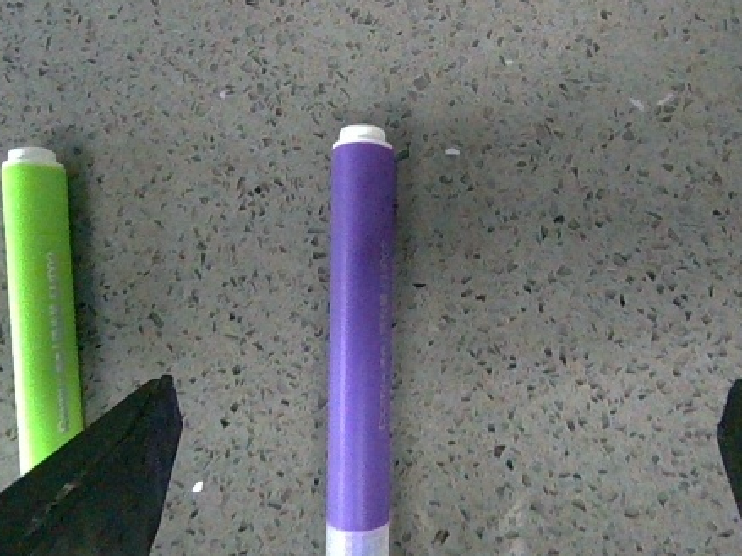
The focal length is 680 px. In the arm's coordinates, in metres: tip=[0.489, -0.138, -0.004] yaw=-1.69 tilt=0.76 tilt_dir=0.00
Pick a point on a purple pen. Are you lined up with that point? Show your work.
Purple pen: at (364, 158)
Where the gripper would land if lowered vertically: (442, 414)
Error right in the image ≈ -0.018 m
Error up in the image ≈ 0.060 m
Image right, in the arm's axes = (cos(yaw), sin(yaw)) = (cos(-1.69), sin(-1.69)) = (-0.119, -0.993)
Image up, in the arm's axes = (-sin(yaw), cos(yaw)) = (0.993, -0.119)
Move = error right · image right + error up · image up = -0.018 · (-0.119, -0.993) + 0.060 · (0.993, -0.119) = (0.062, 0.011) m
Target = tip + move = (0.489, -0.138) + (0.062, 0.011) = (0.551, -0.127) m
Length of the move = √(0.062² + 0.011²) = 0.063 m
Lined up (within 0.02 m)? 0.063 ≥ 0.02, so no
